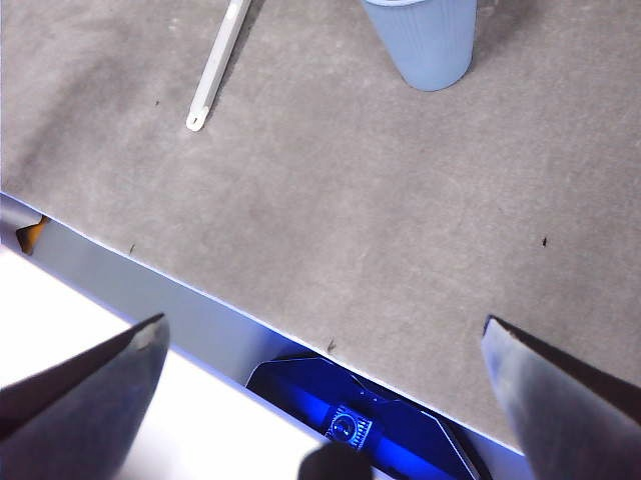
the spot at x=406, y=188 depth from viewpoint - 0.344 m
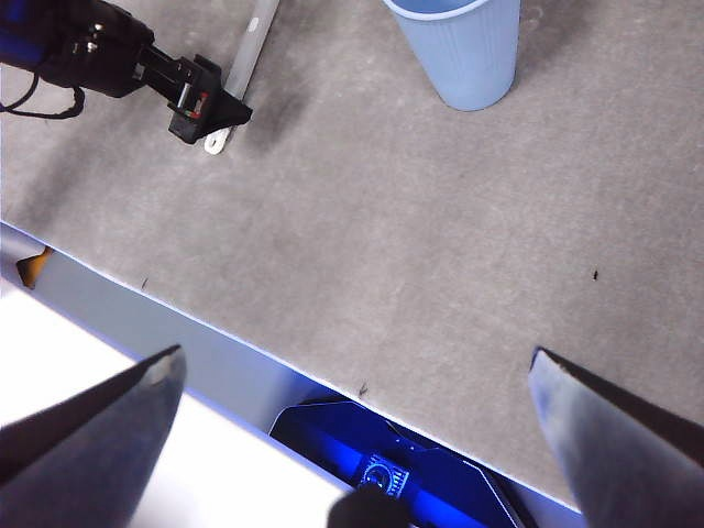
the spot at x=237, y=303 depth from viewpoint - 0.385 m
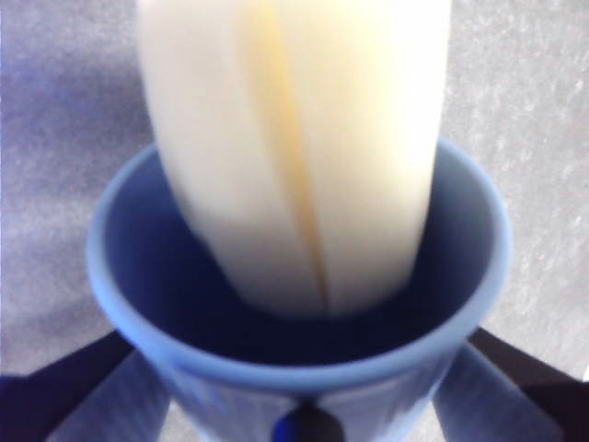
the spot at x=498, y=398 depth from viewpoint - 0.085 m
